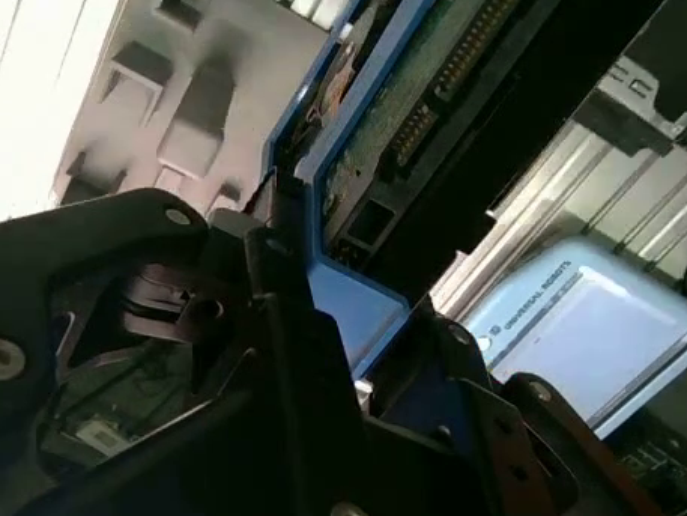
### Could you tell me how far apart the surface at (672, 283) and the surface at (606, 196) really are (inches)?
~5.0 inches

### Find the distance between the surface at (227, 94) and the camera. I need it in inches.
Maybe 16.2 inches.

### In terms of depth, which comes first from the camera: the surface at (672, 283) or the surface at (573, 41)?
Pretty sure it's the surface at (573, 41).

